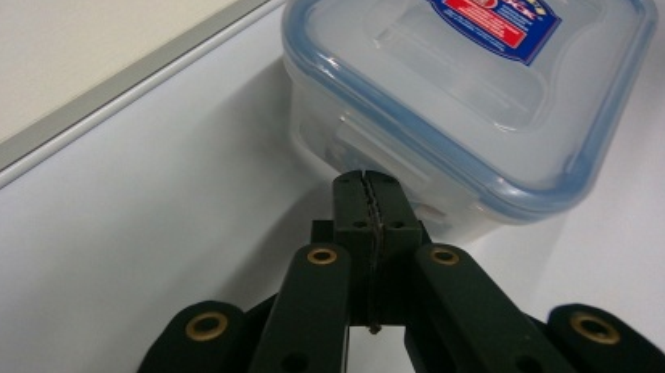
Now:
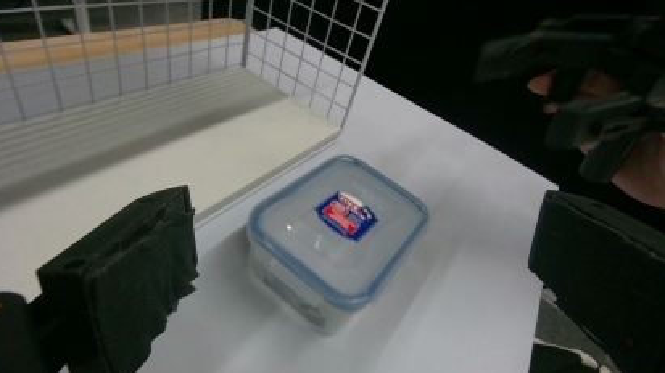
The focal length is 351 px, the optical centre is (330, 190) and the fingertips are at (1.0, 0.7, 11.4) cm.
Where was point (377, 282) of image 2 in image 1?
[589, 155]
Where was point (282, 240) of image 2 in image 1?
[365, 65]
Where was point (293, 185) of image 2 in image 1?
out of view
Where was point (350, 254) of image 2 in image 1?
[519, 92]
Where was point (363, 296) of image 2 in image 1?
[564, 190]
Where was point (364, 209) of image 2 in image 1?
out of view
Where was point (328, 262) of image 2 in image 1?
[477, 112]
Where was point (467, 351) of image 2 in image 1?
out of view
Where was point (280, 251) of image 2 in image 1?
[364, 90]
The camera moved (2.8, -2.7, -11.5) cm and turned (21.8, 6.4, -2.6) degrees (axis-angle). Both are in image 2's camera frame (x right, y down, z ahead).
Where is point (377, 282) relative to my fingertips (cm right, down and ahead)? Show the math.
Same point in image 1: (589, 155)
Lens distortion: small
Without the rotation = (589, 155) rotated by (-21.8, -6.4, 2.6) degrees = (540, 300)
Disparity in x = 540 - 377 = 163 px
Pixels from centre = 540 - 330 = 210 px
Depth = (focal length · move right - pixels from centre · move ahead) / disparity = (351 · 2.8 - 210 · (-11.5)) / 163 = (982.8 - (-2415)) / 163 = 3397.8 / 163 = 20.8 cm
Right of the camera = (x - centre x) · depth / focal length = (377 - 330) · 20.8 / 351 = 2.8 cm
Down from the camera = (y - centre y) · depth / focal length = (282 - 190) · 20.8 / 351 = 5.5 cm
Offset = (right, down, depth) - fingertips = (2.8, 5.5, 20.8) - (1.0, 0.7, 11.4) = (1.8, 4.8, 9.4) cm
Is that point where the fingertips would close? no
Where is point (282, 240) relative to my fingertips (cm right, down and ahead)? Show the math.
Same point in image 1: (365, 65)
Lens distortion: small
Without the rotation = (365, 65) rotated by (-21.8, -6.4, 2.6) degrees = (327, 205)
Disparity in x = 327 - 282 = 45 px
Pixels from centre = 327 - 330 = -3 px
Depth = (focal length · move right - pixels from centre · move ahead) / disparity = (351 · 2.8 - (-3) · (-11.5)) / 45 = (982.8 - 34.5) / 45 = 948.3 / 45 = 21.1 cm
Right of the camera = (x - centre x) · depth / focal length = (282 - 330) · 21.1 / 351 = -2.9 cm
Down from the camera = (y - centre y) · depth / focal length = (240 - 190) · 21.1 / 351 = 3.0 cm
Offset = (right, down, depth) - fingertips = (-2.9, 3.0, 21.1) - (1.0, 0.7, 11.4) = (-3.9, 2.3, 9.7) cm
Is that point where the fingertips would close? no
